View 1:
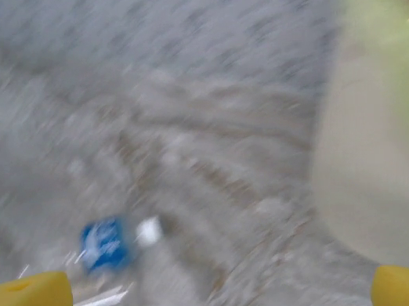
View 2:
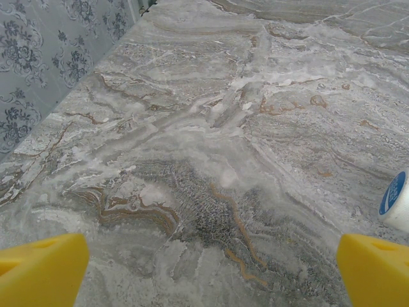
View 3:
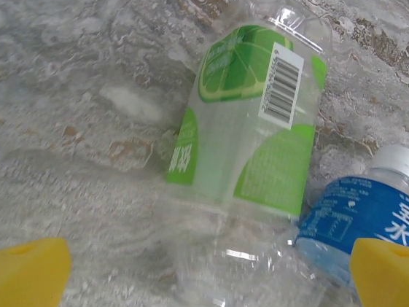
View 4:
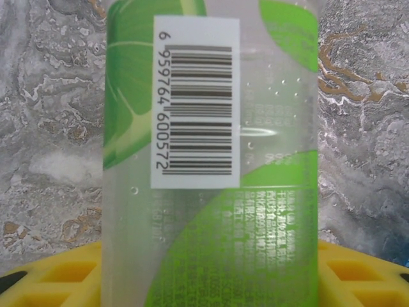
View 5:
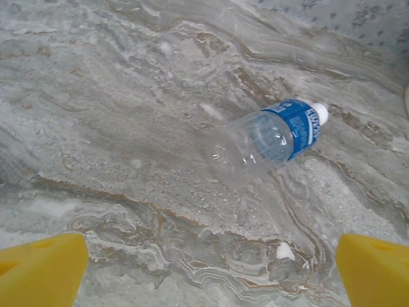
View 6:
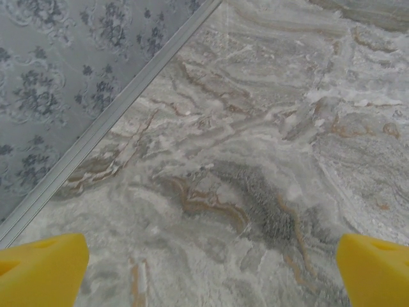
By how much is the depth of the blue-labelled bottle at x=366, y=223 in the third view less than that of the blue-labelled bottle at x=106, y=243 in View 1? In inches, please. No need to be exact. 8 in
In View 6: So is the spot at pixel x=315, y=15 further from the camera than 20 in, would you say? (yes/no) No
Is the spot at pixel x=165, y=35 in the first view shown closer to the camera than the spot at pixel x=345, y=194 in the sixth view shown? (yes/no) No
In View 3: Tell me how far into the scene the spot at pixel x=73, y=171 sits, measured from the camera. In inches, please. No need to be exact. Approx. 5 in
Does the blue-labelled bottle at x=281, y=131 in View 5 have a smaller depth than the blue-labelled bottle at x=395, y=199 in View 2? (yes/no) No
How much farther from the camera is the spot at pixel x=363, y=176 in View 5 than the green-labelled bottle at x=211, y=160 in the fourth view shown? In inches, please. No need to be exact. 11 in
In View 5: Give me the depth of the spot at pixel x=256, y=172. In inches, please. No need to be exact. Approx. 12 in
